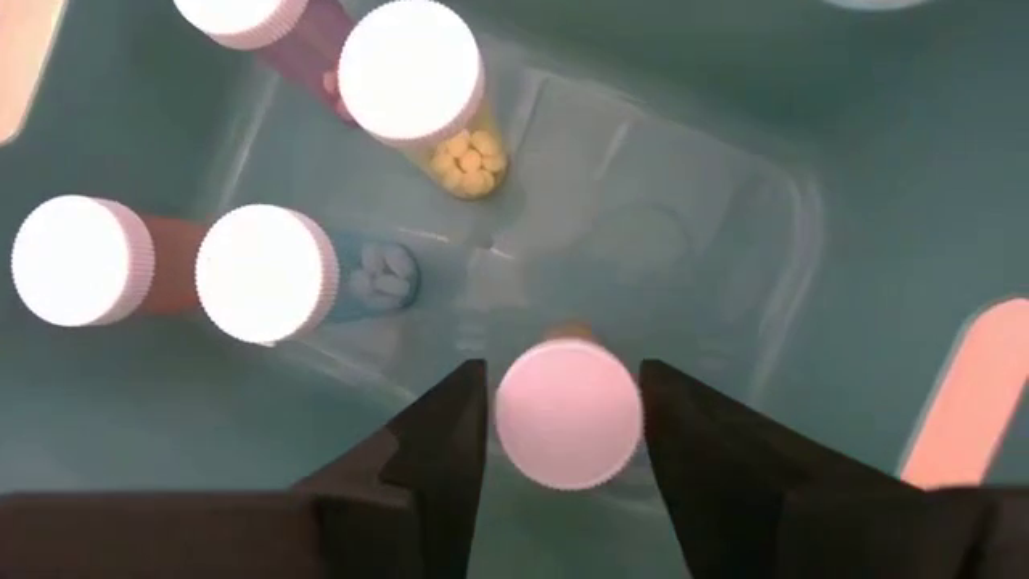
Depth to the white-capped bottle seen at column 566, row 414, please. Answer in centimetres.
roughly 9.2 centimetres
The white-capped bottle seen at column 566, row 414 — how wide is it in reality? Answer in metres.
roughly 0.027 metres
